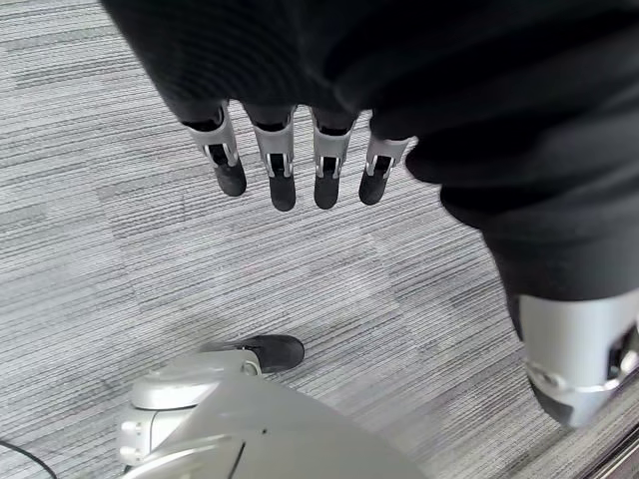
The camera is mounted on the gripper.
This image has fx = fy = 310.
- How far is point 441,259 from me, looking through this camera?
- 63.6 centimeters
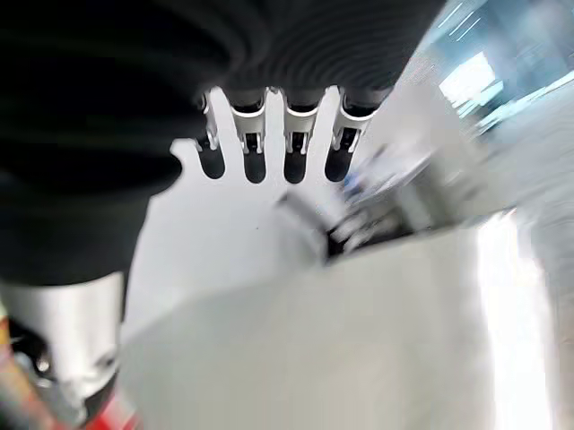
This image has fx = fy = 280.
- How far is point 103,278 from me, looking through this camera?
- 7.8 centimeters
